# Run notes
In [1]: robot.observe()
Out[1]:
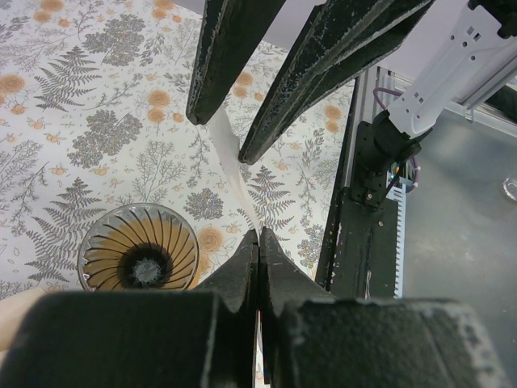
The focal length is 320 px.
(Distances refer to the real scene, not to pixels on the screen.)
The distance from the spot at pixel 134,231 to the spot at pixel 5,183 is 26.7cm.
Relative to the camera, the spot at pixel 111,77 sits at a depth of 58.3cm.
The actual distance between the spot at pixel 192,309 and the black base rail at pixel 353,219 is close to 56.3cm.
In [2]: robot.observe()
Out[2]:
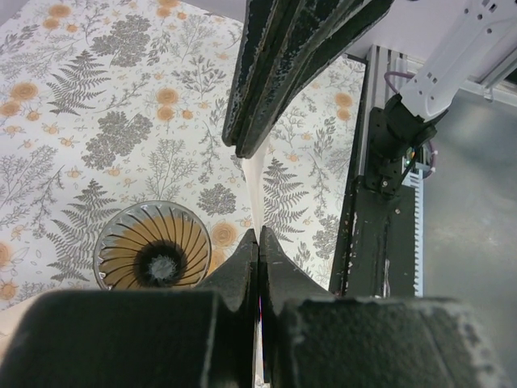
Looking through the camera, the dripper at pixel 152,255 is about 36.5cm away.
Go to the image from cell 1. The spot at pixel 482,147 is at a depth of 74.8cm.
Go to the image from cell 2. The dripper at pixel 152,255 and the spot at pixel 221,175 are 20.9cm apart.
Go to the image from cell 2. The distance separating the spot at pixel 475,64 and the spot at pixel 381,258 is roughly 30.4cm.
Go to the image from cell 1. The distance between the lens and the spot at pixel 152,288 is 34.9cm.
